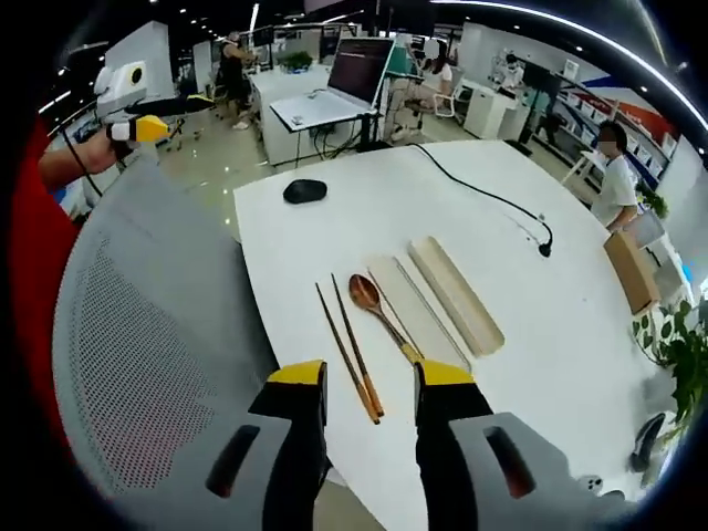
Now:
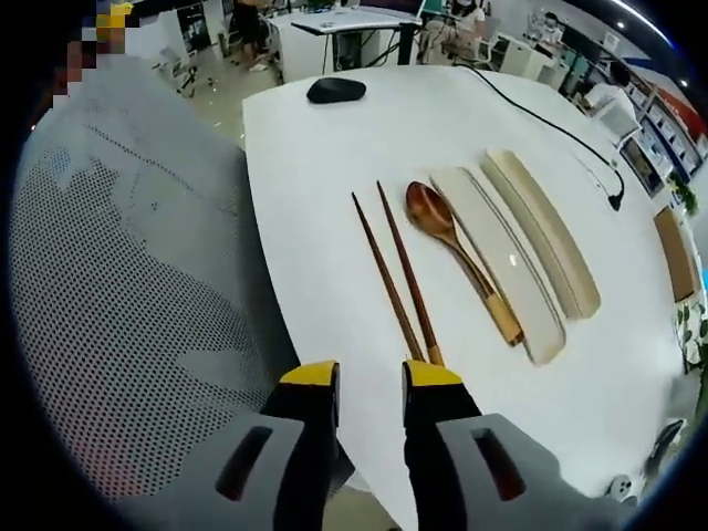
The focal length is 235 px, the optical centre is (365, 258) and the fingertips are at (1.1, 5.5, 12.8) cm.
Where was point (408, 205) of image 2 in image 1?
[350, 290]
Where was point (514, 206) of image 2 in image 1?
[429, 279]
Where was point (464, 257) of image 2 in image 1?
[385, 321]
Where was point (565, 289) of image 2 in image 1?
[468, 334]
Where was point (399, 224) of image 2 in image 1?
[345, 302]
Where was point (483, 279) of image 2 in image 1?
[398, 334]
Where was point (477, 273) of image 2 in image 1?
[394, 331]
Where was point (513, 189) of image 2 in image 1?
[428, 268]
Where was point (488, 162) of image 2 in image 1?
[412, 249]
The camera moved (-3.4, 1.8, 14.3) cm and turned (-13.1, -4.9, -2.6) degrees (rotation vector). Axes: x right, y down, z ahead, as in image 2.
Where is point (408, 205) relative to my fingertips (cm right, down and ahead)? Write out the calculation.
In image 1: (350, 290)
Lens distortion: small
Corrected for the turn = (350, 290) rotated by (13.1, 4.9, 2.6) degrees = (370, 236)
Parallax in x = 370 - 408 = -38 px
Pixels from centre = 370 - 365 = 5 px
Depth = (focal length * move right - pixels from centre * move ahead) / parallax = (235 * (-3.4) - 5 * 14.3) / (-38) = (-799 - 71.5) / (-38) = -870.5 / (-38) = 22.9 cm
Right of the camera ~ 4.3 cm
Down from the camera ~ -5.4 cm
Offset = (right, down, depth) - fingertips = (4.3, -5.4, 22.9) - (1.1, 5.5, 12.8) = (3.2, -10.9, 10.1) cm
Between the fingers? no
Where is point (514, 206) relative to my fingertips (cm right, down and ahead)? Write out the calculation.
In image 1: (429, 279)
Lens distortion: too large to triangulate
Depth by eye ~ 23.3 cm
Right of the camera ~ 17.8 cm
Down from the camera ~ -6.2 cm
Offset = (right, down, depth) - fingertips = (17.8, -6.2, 23.3) - (1.1, 5.5, 12.8) = (16.7, -11.7, 10.5) cm
Between the fingers? no
